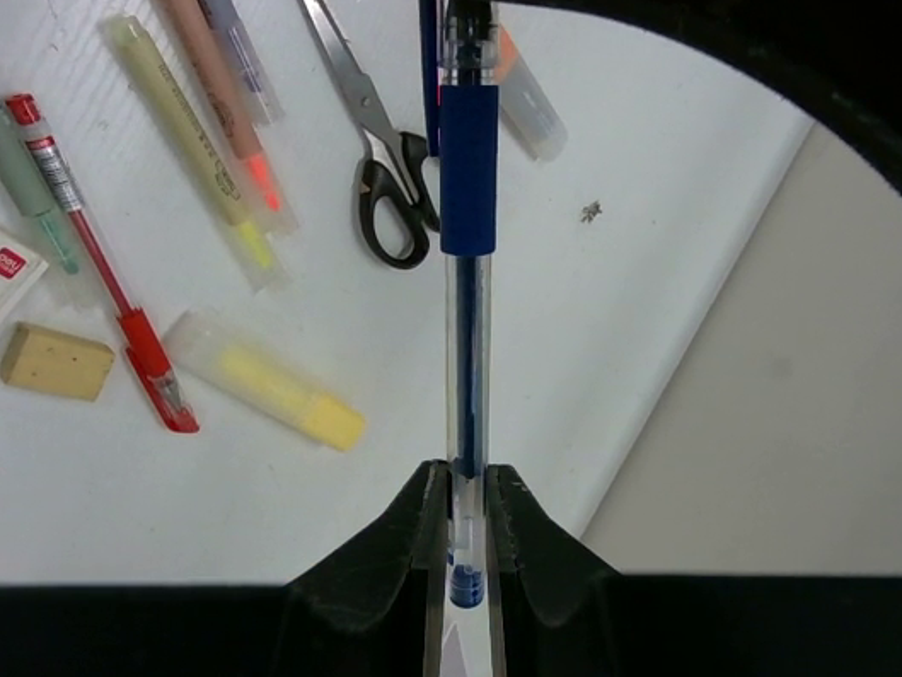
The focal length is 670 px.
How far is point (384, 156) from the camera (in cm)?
31.7
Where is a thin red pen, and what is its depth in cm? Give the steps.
Position in the image: (147, 352)
Edges: (17, 95), (185, 433)
Size in the image = √((185 − 17)² + (433 − 95)²) = 377 px
True size ≈ 14.5 cm
Distance from the camera = focal length × true size ÷ size in the image = 670 × 14.5 ÷ 377 = 25.8 cm
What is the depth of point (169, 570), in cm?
33.4
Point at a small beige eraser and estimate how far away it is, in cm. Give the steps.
Position in the image: (48, 360)
Edges: (48, 393), (64, 332)
Size in the image = √((64 − 48)² + (393 − 332)²) = 63 px
True size ≈ 2.4 cm
Distance from the camera = focal length × true size ÷ size in the image = 670 × 2.4 ÷ 63 = 25.5 cm
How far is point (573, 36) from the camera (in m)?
0.377
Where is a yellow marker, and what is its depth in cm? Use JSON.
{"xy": [135, 45], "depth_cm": 22.4}
